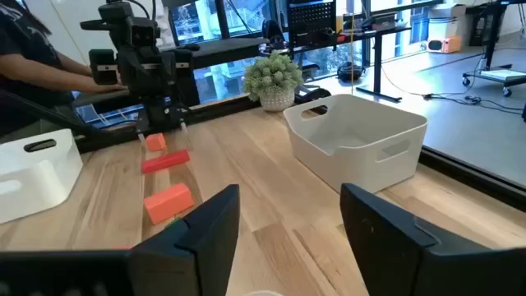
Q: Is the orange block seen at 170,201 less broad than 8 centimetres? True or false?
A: True.
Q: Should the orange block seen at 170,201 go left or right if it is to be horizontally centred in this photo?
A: right
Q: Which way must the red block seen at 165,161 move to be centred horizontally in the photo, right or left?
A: right
